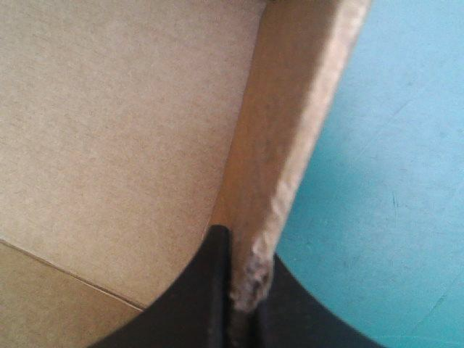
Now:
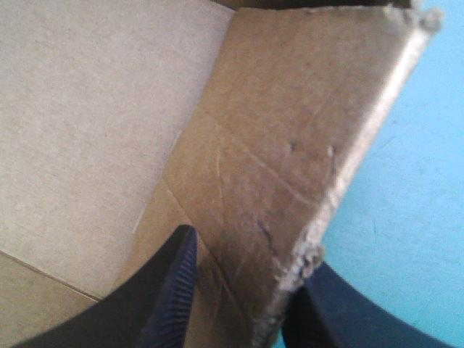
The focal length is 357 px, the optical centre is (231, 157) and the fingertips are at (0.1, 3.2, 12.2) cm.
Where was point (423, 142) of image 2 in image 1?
[443, 103]
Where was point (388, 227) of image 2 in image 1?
[408, 197]
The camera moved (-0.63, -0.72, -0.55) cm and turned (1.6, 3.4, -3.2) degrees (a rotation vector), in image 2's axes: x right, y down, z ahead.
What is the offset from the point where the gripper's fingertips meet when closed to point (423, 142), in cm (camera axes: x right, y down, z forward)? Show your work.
Match in image 1: (443, 103)
Lens distortion: small
With the camera's turn undone = (443, 103) rotated by (-1.6, -3.4, 3.2) degrees = (417, 126)
Parallax in y = 126 - 142 = -16 px
Pixels from centre = 126 - 157 = -31 px
Depth = (focal length · move down - pixels from centre · move ahead) / parallax = (357 · (-0.72) - (-31) · (-0.55)) / (-16) = (-257.04 - 17.05) / (-16) = -274.09 / (-16) = 17.1 cm
Right of the camera = (x - centre x) · depth / focal length = (423 - 231) · 17.1 / 357 = 9.2 cm
Down from the camera = (y - centre y) · depth / focal length = (142 - 157) · 17.1 / 357 = -0.7 cm
Offset = (right, down, depth) - fingertips = (9.2, -0.7, 17.1) - (0.1, 3.2, 12.2) = (9.1, -3.9, 4.9) cm
Between the fingers? no
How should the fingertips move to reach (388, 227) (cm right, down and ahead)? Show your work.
Match in image 1: (408, 197)
Lens distortion: small
With the camera's turn undone = (408, 197) rotated by (-1.6, -3.4, 3.2) degrees = (380, 215)
Parallax in y = 215 - 227 = -12 px
Pixels from centre = 215 - 157 = 58 px
Depth = (focal length · move down - pixels from centre · move ahead) / parallax = (357 · (-0.72) - 58 · (-0.55)) / (-12) = (-257.04 - (-31.9)) / (-12) = -225.14 / (-12) = 18.8 cm
Right of the camera = (x - centre x) · depth / focal length = (388 - 231) · 18.8 / 357 = 8.3 cm
Down from the camera = (y - centre y) · depth / focal length = (227 - 157) · 18.8 / 357 = 3.7 cm
Offset = (right, down, depth) - fingertips = (8.3, 3.7, 18.8) - (0.1, 3.2, 12.2) = (8.2, 0.5, 6.6) cm
Between the fingers? no
